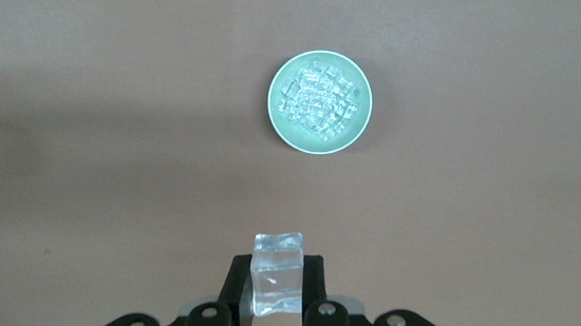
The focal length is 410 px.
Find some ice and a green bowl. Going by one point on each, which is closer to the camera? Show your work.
Ice: pixel (277, 262), depth ≈ 14.4 cm
Green bowl: pixel (303, 140), depth ≈ 55.7 cm
Comparison: 14.4 < 55.7
Answer: ice
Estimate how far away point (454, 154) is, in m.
0.593
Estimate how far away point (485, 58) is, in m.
0.571
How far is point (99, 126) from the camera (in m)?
0.579
